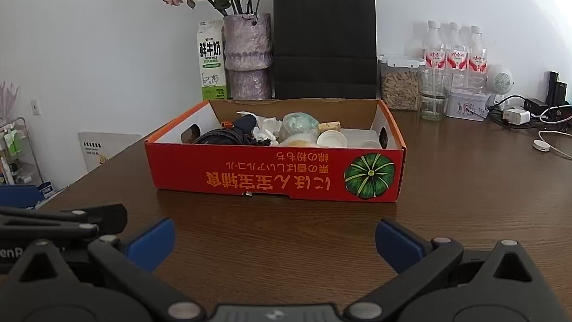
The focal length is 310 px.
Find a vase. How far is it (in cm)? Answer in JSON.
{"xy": [246, 33], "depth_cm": 74.0}
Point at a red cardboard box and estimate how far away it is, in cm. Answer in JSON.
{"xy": [295, 172], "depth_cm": 35.6}
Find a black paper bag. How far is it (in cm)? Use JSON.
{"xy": [325, 44], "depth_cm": 70.8}
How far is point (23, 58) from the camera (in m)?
1.19
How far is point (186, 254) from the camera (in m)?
0.29
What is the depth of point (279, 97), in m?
0.78
